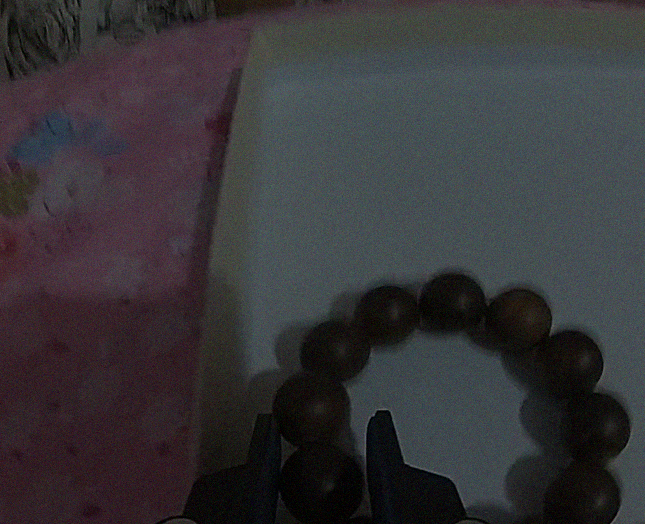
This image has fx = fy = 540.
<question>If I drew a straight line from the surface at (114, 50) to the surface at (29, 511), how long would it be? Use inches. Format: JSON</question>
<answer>{"answer_in": 11.0}</answer>
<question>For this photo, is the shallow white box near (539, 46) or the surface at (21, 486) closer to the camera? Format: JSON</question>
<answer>{"answer": "surface at (21, 486)"}</answer>
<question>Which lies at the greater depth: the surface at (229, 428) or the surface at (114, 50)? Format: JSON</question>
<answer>{"answer": "surface at (114, 50)"}</answer>
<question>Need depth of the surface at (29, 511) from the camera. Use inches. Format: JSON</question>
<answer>{"answer_in": 5.1}</answer>
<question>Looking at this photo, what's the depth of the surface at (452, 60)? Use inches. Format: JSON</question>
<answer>{"answer_in": 9.5}</answer>
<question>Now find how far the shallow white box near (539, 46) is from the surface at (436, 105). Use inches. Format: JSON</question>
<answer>{"answer_in": 2.6}</answer>
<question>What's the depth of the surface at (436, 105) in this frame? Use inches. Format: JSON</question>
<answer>{"answer_in": 9.1}</answer>
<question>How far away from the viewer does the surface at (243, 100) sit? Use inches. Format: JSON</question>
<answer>{"answer_in": 7.8}</answer>
